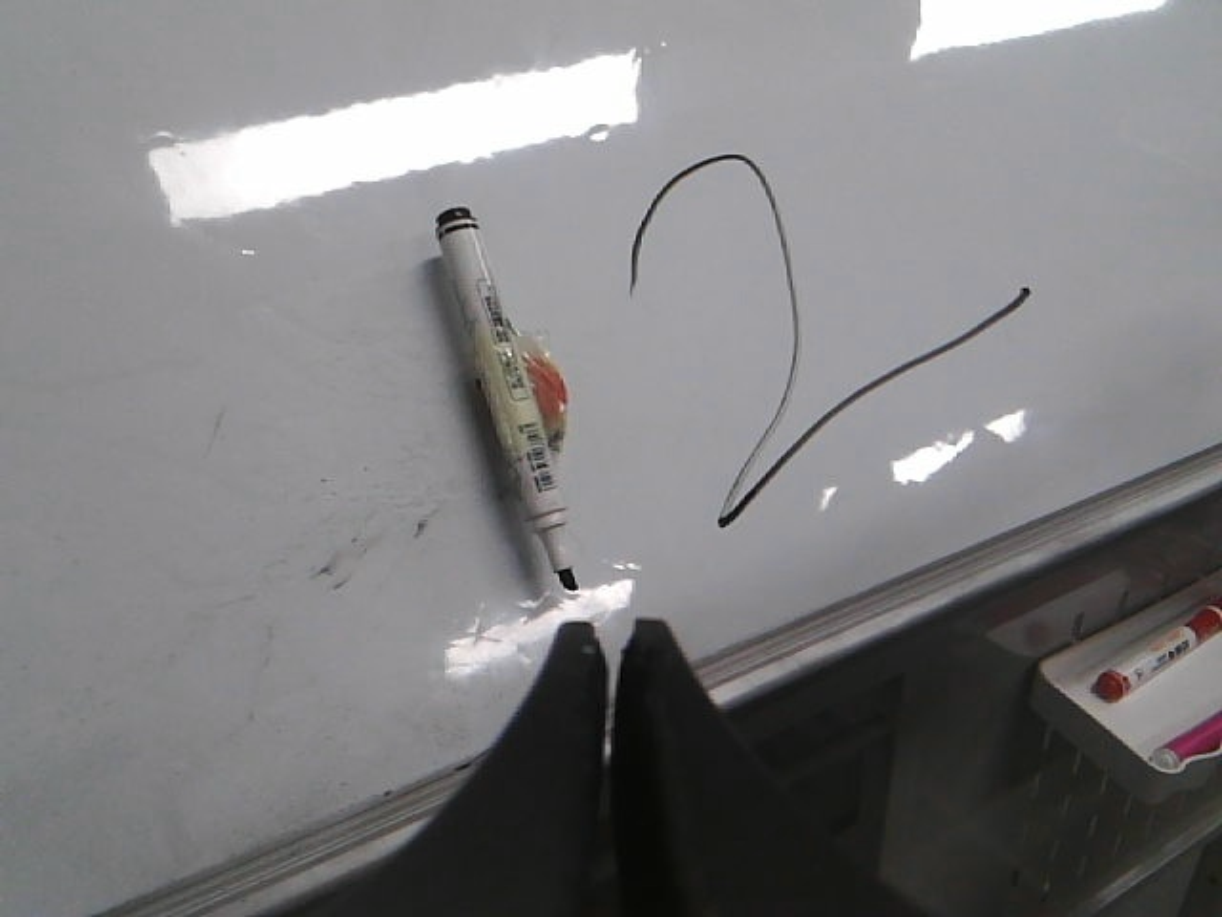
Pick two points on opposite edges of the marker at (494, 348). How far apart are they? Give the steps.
Real size ≈ 13.6 cm
Endpoints: (452, 208), (568, 590)
Apparent size = √((568 - 452)² + (590 - 208)²) = 399 px
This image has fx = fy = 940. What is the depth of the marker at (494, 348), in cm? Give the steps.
Depth = focal length · real size / apparent size = 940 · 13.6 / 399 = 32.0 cm
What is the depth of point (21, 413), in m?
0.283
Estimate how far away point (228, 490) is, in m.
0.297
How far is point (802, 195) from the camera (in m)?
0.406
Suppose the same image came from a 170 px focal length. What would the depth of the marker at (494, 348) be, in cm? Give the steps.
Depth = focal length · real size / apparent size = 170 · 13.6 / 399 = 5.8 cm
